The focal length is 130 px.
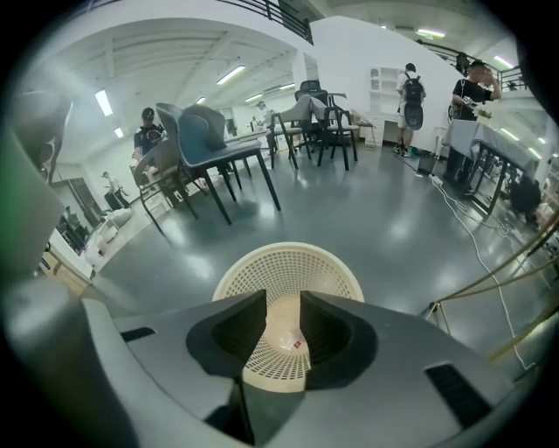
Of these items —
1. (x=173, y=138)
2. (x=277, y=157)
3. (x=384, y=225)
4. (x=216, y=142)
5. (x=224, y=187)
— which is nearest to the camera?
(x=173, y=138)

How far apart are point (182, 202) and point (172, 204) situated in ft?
0.43

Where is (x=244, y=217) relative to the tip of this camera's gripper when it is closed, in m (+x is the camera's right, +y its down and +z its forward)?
(-0.253, -0.128, 0.871)

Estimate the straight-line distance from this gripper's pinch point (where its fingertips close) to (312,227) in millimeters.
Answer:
720

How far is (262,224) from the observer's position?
34.85 inches

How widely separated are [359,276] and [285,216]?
58.1 cm

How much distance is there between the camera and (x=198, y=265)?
2.286ft

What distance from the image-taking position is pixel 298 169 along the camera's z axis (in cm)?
161.6

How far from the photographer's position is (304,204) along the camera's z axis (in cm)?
99.1

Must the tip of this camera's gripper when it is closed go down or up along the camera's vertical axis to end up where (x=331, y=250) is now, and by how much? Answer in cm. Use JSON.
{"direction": "down", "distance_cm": 6.5}

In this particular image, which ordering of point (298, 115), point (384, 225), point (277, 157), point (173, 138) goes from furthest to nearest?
point (277, 157) → point (298, 115) → point (384, 225) → point (173, 138)

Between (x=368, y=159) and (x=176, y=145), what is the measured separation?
2357 mm

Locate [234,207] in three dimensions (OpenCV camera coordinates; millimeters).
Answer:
(-392, -170, 1115)

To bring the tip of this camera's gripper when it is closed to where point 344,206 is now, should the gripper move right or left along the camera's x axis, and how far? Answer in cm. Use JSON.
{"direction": "right", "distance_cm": 48.3}

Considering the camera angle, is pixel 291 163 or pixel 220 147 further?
pixel 291 163

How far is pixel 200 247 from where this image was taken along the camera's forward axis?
81.2 centimetres

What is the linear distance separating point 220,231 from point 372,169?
6.111ft

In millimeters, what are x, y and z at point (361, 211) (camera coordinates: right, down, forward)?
(572, -113, 842)

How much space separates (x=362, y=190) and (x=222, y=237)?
1.20m

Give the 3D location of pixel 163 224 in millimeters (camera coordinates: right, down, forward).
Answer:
(-1255, -33, 1174)

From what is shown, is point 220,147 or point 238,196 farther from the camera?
point 238,196

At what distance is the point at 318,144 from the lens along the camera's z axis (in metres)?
2.61

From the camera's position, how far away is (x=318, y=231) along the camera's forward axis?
75.9cm

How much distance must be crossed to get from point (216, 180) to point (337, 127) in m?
1.76

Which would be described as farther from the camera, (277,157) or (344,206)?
(277,157)

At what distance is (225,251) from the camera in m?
0.75

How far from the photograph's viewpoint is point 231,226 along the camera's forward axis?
0.93m
